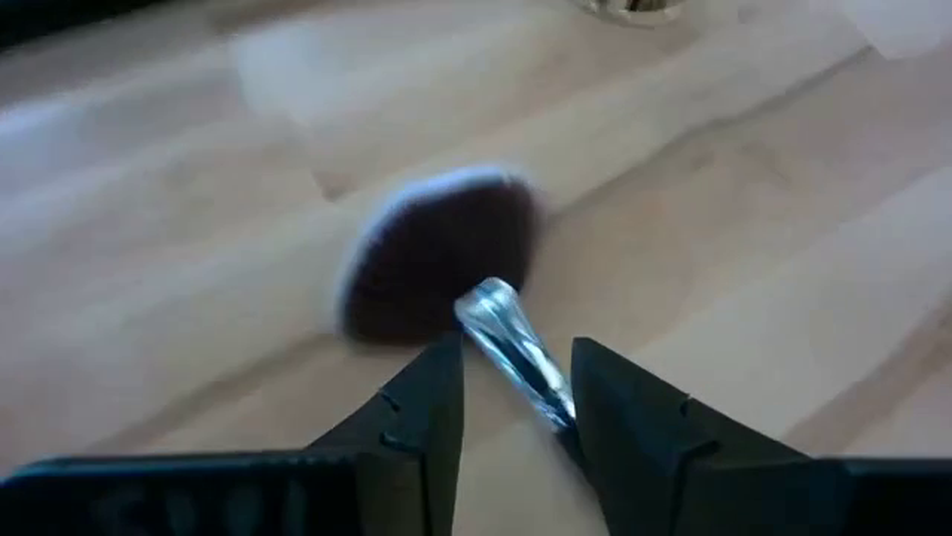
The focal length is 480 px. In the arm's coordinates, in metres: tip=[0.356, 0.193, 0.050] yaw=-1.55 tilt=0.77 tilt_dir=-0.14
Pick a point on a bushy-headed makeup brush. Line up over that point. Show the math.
Bushy-headed makeup brush: pixel (435, 258)
Spot straight below the gripper: (497, 384)
Gap right in the image ~ -0.019 m
Gap up in the image ~ 0.037 m
Image right, in the arm's axes = (cos(yaw), sin(yaw)) = (cos(-1.55), sin(-1.55)) = (0.021, -1.000)
Image up, in the arm's axes = (-sin(yaw), cos(yaw)) = (1.000, 0.021)
Move = gap right * image right + gap up * image up = -0.019 * (0.021, -1.000) + 0.037 * (1.000, 0.021) = (0.037, 0.020) m
New position = tip + move = (0.356, 0.193) + (0.037, 0.020) = (0.393, 0.213) m
Distance to move = sqrt(0.037**2 + 0.020**2) = 0.042 m
Already lined up (within 0.02 m)? 0.042 >= 0.02, so no
